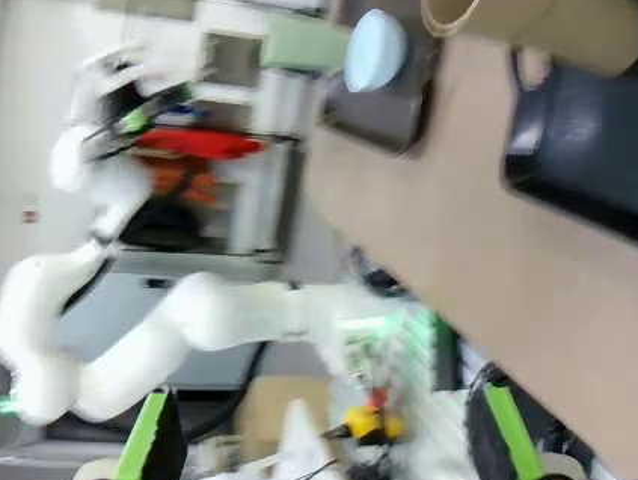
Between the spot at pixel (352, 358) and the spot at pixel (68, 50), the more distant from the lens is the spot at pixel (68, 50).
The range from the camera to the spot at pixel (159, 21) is 383.9 cm.
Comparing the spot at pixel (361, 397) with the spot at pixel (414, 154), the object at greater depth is the spot at pixel (361, 397).
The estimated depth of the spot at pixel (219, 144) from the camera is 422.3 cm.
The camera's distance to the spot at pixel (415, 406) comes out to 91.3 cm.
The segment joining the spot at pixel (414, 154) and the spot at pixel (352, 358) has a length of 46.2 cm.
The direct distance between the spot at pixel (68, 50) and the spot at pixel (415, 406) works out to 390.3 cm.
